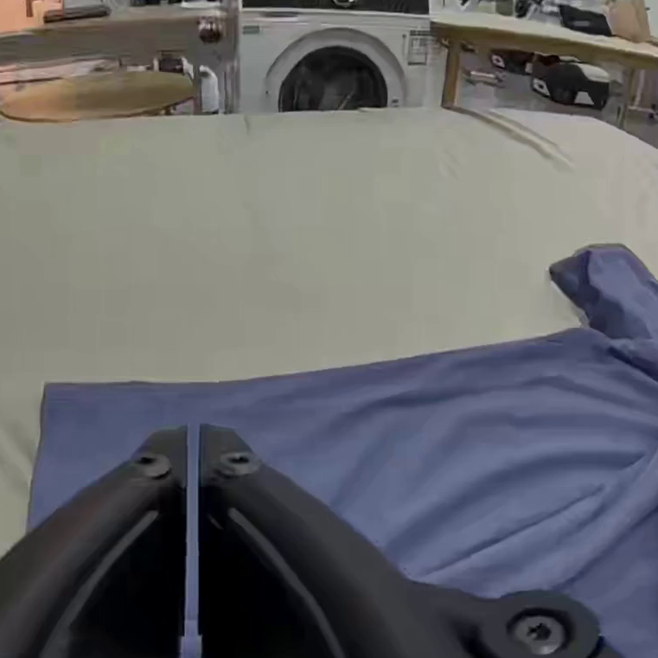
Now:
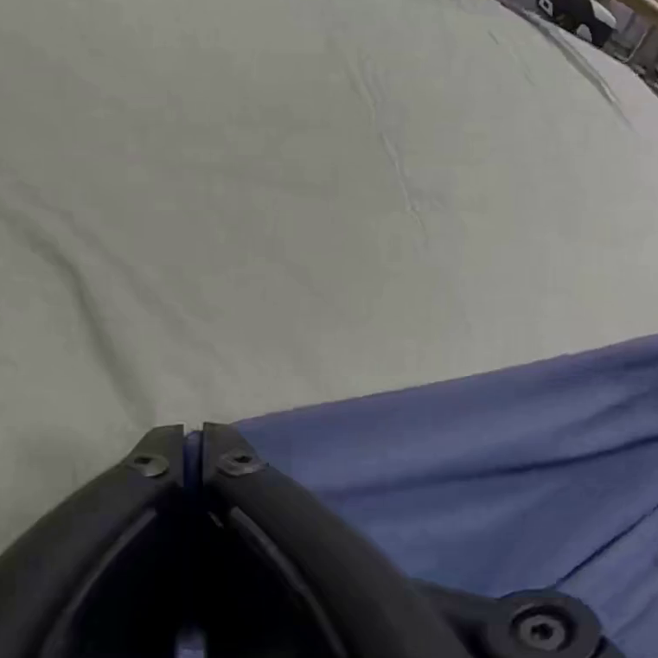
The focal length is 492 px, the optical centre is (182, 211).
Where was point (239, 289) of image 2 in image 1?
[143, 374]
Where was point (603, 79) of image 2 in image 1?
[552, 142]
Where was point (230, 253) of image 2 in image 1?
[139, 354]
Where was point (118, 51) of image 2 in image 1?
[79, 235]
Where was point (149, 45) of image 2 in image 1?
[103, 227]
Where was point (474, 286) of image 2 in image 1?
[352, 350]
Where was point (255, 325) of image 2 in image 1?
[151, 395]
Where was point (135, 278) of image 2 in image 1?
[71, 374]
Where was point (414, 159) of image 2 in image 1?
[310, 267]
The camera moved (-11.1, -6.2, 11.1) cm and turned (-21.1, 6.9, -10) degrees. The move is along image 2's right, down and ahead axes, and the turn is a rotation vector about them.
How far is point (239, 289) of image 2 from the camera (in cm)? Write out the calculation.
Match in image 1: (143, 374)
Lens distortion: small
Without the rotation = (143, 374) rotated by (21.1, -6.9, 10) degrees = (74, 175)
Disparity in x = 74 - 239 = -165 px
Pixels from centre = 74 - 182 = -108 px
Depth = (focal length * move right - pixels from centre * move ahead) / disparity = (492 * (-11.1) - (-108) * 11.1) / (-165) = (-5461.2 - (-1198.8)) / (-165) = -4262.4 / (-165) = 25.8 cm
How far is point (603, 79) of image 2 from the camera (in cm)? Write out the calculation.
Match in image 1: (552, 142)
Lens distortion: too large to triangulate
Depth by eye ~ 66.8 cm
